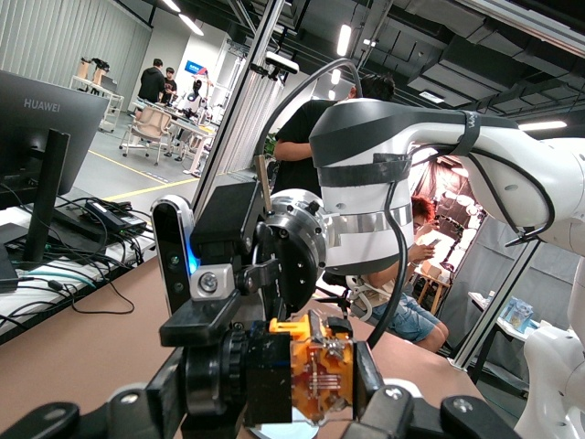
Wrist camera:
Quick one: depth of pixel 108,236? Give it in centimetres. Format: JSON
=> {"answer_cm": 110.1}
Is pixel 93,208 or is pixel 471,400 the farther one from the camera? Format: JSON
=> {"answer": "pixel 93,208"}
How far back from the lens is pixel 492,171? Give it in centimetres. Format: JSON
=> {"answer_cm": 41.1}
